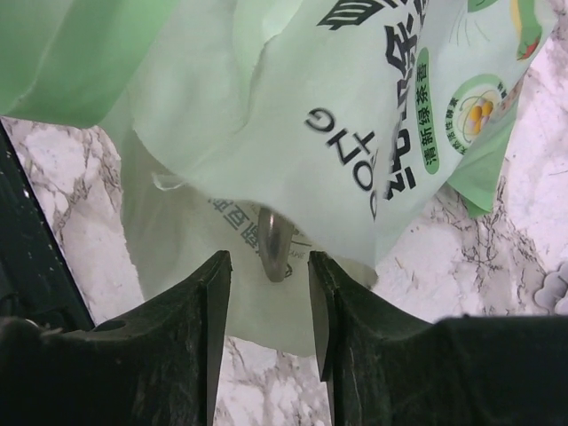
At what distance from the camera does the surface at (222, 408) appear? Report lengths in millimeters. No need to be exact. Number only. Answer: 288
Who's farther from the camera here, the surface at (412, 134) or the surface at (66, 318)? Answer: surface at (66, 318)
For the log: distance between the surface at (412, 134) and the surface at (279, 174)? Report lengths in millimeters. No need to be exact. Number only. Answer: 92
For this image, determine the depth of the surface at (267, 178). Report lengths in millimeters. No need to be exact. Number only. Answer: 91
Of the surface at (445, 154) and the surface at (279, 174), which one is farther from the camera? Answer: surface at (445, 154)
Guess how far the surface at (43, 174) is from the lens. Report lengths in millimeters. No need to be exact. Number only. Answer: 284
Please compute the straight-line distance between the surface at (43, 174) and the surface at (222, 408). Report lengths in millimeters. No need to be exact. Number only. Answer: 244
